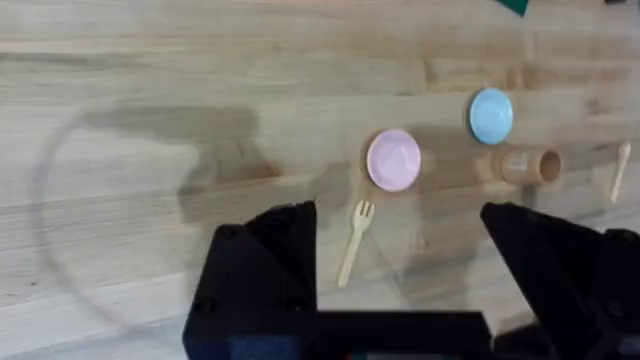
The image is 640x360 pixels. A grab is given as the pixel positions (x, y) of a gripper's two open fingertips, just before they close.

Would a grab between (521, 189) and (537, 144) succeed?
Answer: Yes

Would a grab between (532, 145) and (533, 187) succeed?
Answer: Yes

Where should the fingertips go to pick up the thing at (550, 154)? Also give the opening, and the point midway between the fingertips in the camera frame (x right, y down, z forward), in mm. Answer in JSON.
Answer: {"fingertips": [[528, 190], [531, 142]], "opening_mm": 70, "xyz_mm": [310, -24, 530]}

